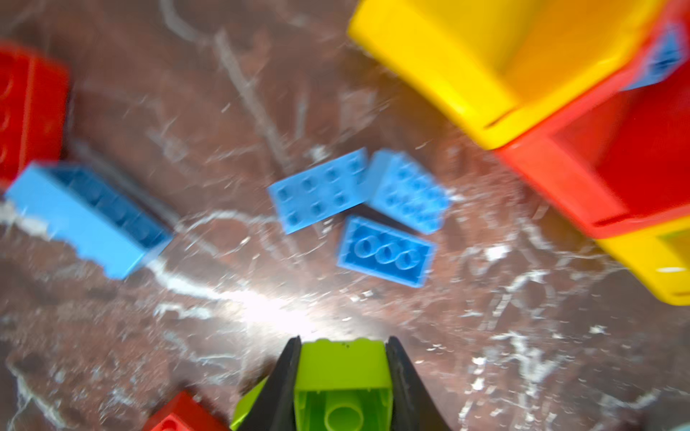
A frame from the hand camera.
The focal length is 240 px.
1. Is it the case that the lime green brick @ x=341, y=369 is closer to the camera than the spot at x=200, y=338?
yes
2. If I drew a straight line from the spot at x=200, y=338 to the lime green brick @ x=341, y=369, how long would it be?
~14.9 centimeters
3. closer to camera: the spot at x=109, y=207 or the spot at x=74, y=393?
the spot at x=109, y=207
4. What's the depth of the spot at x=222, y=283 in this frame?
~17.5 centimeters
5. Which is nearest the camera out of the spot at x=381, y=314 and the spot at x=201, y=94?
the spot at x=201, y=94
